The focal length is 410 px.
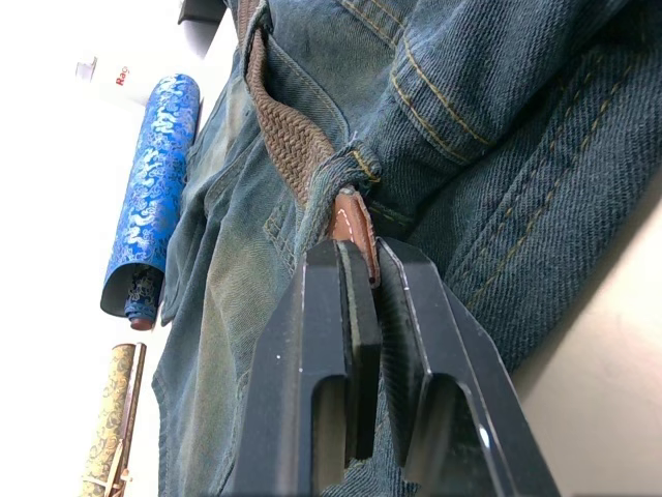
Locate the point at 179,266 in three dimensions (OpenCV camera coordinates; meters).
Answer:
(-0.147, 0.019, 0.398)

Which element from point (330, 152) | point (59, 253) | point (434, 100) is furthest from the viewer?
point (59, 253)

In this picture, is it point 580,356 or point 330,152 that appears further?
point 330,152

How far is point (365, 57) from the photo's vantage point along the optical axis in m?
0.167

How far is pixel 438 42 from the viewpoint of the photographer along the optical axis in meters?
0.103

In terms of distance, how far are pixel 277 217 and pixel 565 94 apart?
0.554 feet

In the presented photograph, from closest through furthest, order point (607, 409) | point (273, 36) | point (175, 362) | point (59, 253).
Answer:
point (607, 409), point (273, 36), point (175, 362), point (59, 253)

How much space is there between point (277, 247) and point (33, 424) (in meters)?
0.509

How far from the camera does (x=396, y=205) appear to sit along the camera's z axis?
4.75 inches

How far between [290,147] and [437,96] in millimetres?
72

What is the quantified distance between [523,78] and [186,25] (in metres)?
1.018

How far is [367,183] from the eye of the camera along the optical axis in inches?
4.43

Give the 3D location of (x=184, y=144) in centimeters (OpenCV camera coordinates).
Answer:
(-21.9, -15.5, 61.0)

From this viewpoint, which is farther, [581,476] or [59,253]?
[59,253]

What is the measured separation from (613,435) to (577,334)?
0.020 metres

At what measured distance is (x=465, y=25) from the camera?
9.6 centimetres

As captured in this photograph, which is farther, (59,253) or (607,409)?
(59,253)

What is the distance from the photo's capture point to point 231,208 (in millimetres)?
273

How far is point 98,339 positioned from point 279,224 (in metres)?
0.499

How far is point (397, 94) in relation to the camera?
112mm

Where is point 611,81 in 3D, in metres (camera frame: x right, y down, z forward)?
(0.060, -0.035, 0.085)

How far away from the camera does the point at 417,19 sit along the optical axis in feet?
0.401

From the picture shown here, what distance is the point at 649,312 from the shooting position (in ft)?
0.247
